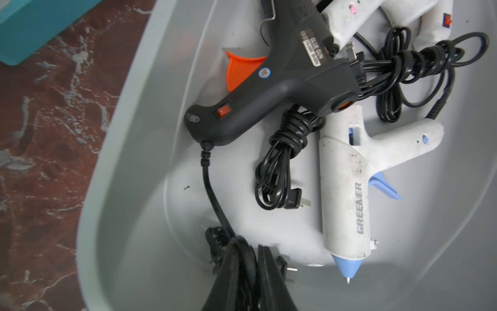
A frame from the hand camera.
how much further does the gripper need to advance to be level with the black glue gun at (295, 81)
Measure in m. Roughly is fine. Just the number. 0.09
The gripper should point straight at the black glue gun at (295, 81). How far must it move in each in-plane direction (m)? Roughly is fine. right 0.04 / up 0.07
Which direction and how far sideways to align the fingertips with the storage box at (88, 215) (m)? Roughly is fine. left 0.08
